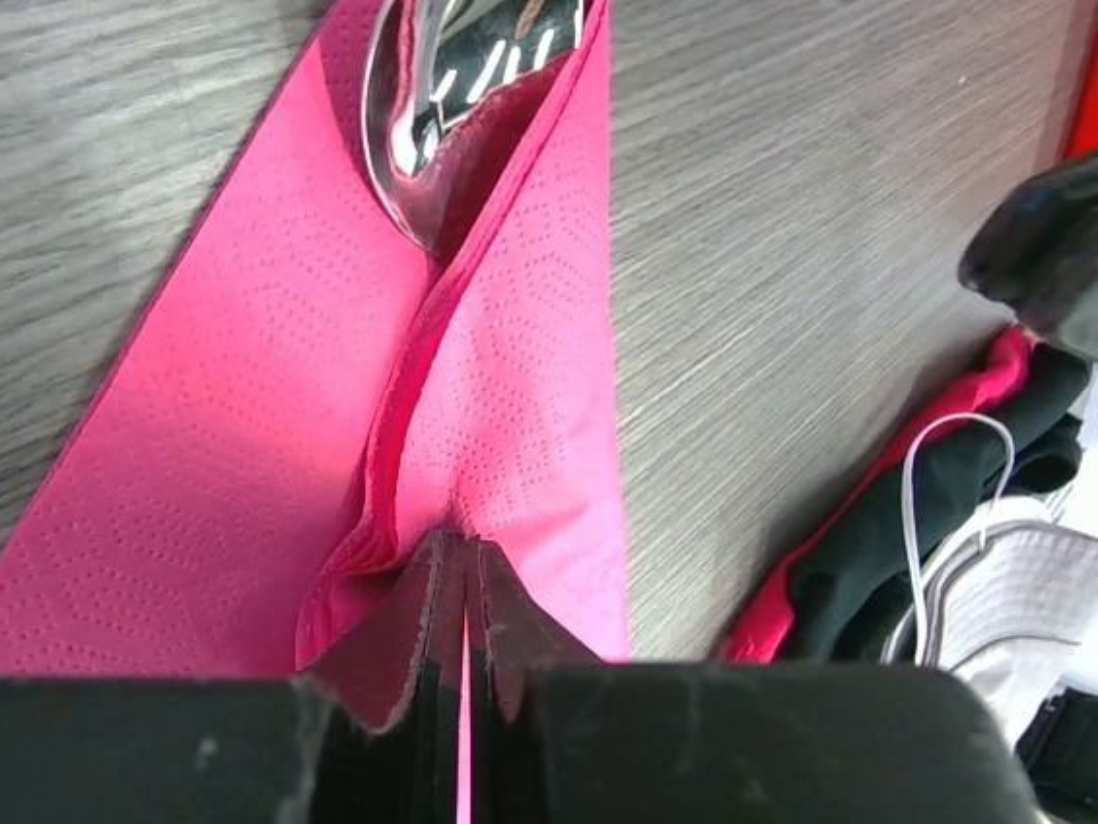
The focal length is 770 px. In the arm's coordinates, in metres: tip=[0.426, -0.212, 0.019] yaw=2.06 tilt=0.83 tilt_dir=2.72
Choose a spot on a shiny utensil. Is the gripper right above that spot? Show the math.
Shiny utensil: at (451, 45)
Where the gripper would land: (440, 538)
Offset right in the picture ≈ -0.006 m
Offset up in the picture ≈ 0.087 m
Picture right, in the arm's axes = (cos(yaw), sin(yaw)) = (cos(2.06), sin(2.06)) = (-0.470, 0.883)
Picture up, in the arm's axes = (-sin(yaw), cos(yaw)) = (-0.883, -0.470)
Move = offset right · picture right + offset up · picture up = -0.006 · (-0.470, 0.883) + 0.087 · (-0.883, -0.470) = (-0.074, -0.046) m
Target = tip + move = (0.426, -0.212) + (-0.074, -0.046) = (0.352, -0.258) m
Length of the move = √((-0.074)² + (-0.046)²) = 0.087 m
Lined up (within 0.02 m)? 0.087 ≥ 0.02, so no
